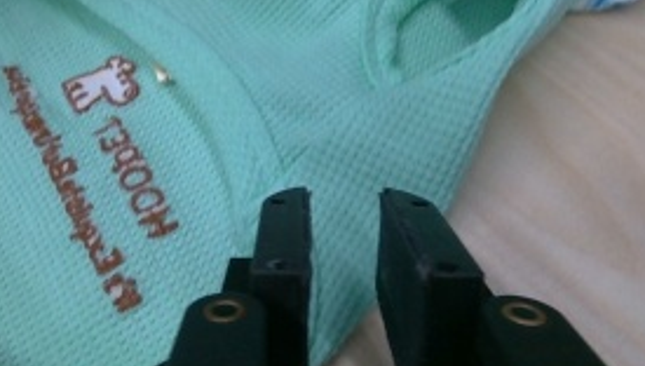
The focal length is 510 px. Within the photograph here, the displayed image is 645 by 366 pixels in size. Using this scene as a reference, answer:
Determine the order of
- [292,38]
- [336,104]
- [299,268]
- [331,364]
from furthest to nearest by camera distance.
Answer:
[292,38], [336,104], [331,364], [299,268]

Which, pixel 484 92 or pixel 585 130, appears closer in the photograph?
pixel 484 92

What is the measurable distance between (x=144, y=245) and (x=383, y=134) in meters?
0.073

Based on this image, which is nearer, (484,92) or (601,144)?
(484,92)

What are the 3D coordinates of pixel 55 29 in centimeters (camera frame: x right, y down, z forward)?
(-9.5, -5.5, 17.6)

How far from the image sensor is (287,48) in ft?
0.546

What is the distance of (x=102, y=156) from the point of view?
0.152 m

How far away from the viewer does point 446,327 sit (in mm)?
71

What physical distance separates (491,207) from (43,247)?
12.5cm

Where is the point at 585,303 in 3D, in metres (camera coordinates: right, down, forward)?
(0.064, 0.030, 0.128)

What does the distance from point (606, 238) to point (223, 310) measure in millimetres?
110

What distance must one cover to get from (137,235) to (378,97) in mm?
76

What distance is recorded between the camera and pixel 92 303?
132 millimetres

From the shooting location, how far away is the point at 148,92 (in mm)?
162

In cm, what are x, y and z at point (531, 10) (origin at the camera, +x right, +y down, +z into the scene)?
(5.6, -4.6, 14.1)

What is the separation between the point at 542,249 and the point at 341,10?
97 mm

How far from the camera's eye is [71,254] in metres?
0.138

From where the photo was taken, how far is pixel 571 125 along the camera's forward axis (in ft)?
0.494

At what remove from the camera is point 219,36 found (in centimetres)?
16.8

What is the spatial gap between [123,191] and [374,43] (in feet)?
0.294

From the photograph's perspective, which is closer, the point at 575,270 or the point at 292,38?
the point at 575,270

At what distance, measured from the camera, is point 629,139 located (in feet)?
0.485

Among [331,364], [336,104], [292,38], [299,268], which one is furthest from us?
[292,38]
